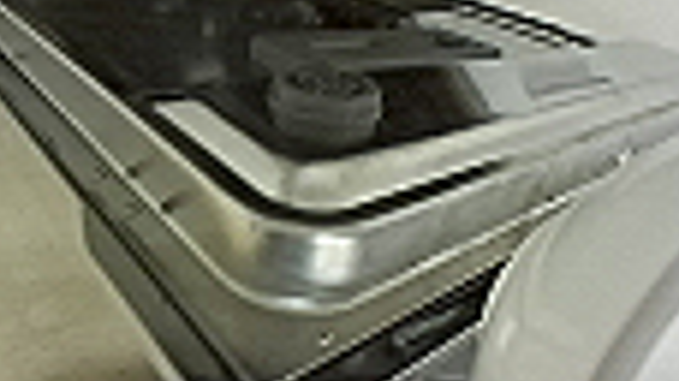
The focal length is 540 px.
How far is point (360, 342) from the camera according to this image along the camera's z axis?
0.26m

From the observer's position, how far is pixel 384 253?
24.8 cm

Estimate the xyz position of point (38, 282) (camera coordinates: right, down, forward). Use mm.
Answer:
(-405, 125, 751)

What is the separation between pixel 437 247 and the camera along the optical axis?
27.5 cm

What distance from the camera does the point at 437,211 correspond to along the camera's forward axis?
0.26 metres

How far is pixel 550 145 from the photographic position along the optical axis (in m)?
0.32

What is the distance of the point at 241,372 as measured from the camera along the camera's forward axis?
0.23 m

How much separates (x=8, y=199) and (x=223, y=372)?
26.03 inches

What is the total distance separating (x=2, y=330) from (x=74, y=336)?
8.4cm

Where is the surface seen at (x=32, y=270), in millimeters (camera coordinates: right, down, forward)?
(-412, 109, 749)

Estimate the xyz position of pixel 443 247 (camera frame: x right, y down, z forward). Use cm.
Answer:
(5.4, 3.0, 27.8)

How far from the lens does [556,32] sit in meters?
0.58

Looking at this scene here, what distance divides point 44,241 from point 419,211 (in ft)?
2.24

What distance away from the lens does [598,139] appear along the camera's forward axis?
1.117ft

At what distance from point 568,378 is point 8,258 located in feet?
2.41

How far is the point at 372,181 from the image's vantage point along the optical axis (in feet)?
0.77
